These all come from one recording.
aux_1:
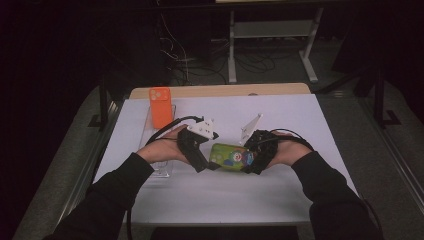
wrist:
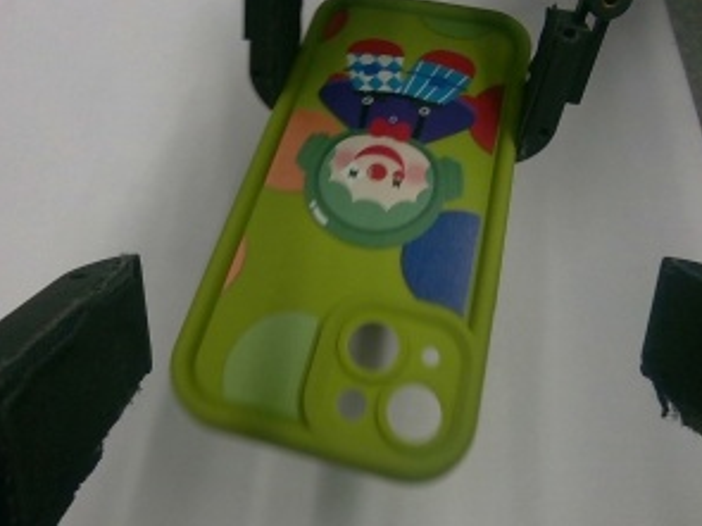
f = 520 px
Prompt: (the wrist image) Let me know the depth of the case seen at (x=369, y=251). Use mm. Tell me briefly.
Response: Close to 144 mm.

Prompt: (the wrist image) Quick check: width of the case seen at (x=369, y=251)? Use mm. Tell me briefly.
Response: 77 mm, roughly.

